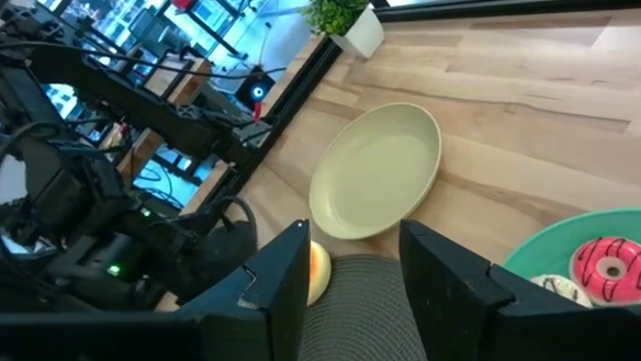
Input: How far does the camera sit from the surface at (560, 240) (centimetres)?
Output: ~27.0 cm
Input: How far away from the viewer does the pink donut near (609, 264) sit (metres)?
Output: ~0.237 m
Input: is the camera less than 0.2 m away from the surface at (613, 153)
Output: no
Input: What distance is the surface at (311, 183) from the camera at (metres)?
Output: ~0.514 m
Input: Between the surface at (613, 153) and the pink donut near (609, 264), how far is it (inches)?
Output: ~4.4 in
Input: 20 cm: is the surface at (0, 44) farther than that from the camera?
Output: yes
